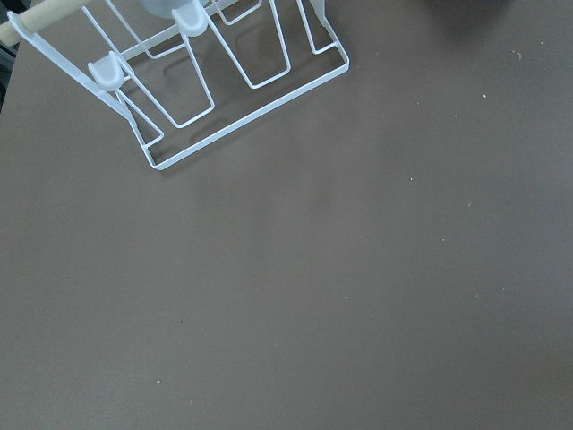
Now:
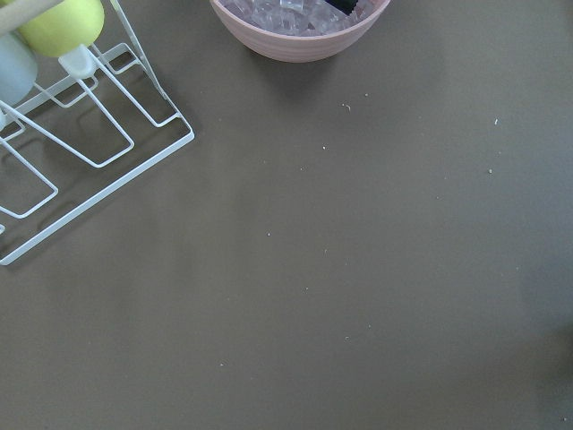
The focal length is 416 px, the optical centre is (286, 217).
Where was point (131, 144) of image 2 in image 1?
[287, 68]
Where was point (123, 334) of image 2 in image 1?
[257, 251]
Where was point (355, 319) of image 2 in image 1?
[489, 279]
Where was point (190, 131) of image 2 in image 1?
[346, 62]
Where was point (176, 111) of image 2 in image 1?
[335, 39]
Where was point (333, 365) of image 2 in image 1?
[458, 320]
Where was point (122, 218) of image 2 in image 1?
[268, 141]
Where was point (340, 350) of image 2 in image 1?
[468, 307]
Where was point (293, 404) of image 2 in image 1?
[411, 348]
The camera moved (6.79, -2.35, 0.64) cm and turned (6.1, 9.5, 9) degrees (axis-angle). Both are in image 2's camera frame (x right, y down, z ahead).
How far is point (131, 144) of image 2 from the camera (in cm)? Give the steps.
Same point in image 1: (287, 68)
Lens distortion: small
Corrected for the turn = (287, 68) rotated by (-6.1, -9.5, -9) degrees = (199, 121)
Parallax in x = 199 - 131 = 68 px
Pixels from centre = 199 - 286 = -87 px
Depth = (focal length · move right - pixels from centre · move ahead) / parallax = (416 · 6.79 - (-87) · 0.64) / 68 = (2824.64 - (-55.68)) / 68 = 2880.32 / 68 = 42.4 cm
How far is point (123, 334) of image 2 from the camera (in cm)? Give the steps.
Same point in image 1: (257, 251)
Lens distortion: small
Corrected for the turn = (257, 251) rotated by (-6.1, -9.5, -9) degrees = (195, 307)
Parallax in x = 195 - 123 = 72 px
Pixels from centre = 195 - 286 = -91 px
Depth = (focal length · move right - pixels from centre · move ahead) / parallax = (416 · 6.79 - (-91) · 0.64) / 72 = (2824.64 - (-58.24)) / 72 = 2882.88 / 72 = 40.0 cm
